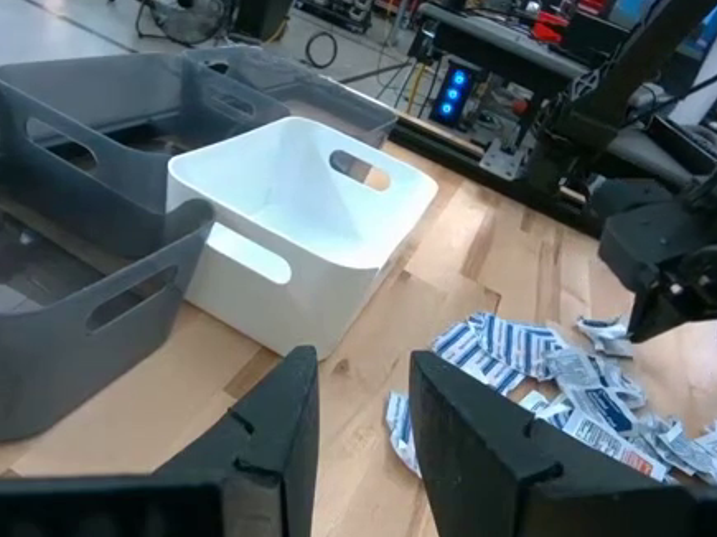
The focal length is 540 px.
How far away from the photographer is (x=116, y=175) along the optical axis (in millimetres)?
310

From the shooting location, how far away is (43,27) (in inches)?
126.19

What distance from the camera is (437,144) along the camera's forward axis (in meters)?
0.836

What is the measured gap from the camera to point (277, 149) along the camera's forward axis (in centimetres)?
43.1

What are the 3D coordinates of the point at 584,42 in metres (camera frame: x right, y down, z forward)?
(0.521, -0.526, 1.281)

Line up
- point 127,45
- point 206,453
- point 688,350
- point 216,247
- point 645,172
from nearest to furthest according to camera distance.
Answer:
point 206,453, point 216,247, point 688,350, point 645,172, point 127,45

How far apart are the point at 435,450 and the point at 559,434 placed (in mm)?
23

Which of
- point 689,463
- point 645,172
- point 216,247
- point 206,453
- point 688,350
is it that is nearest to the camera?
point 206,453

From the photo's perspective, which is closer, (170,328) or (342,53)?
(170,328)

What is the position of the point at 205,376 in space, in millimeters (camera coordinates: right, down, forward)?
(-86, 61, 293)

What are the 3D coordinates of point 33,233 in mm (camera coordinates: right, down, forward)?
(-215, -24, 337)

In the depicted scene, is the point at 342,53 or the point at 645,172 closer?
the point at 645,172

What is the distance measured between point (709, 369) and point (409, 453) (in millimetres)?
412

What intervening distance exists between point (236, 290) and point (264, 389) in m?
0.229

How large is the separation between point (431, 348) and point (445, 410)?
0.314 meters

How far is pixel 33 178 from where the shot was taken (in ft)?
1.109

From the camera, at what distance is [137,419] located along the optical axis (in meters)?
0.255

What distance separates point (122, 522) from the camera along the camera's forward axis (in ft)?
0.113

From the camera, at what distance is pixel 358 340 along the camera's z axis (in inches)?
14.79

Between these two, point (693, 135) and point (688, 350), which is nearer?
point (688, 350)

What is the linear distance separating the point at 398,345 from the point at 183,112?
0.324 metres

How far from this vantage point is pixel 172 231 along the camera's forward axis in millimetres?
294

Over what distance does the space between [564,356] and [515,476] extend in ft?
1.330
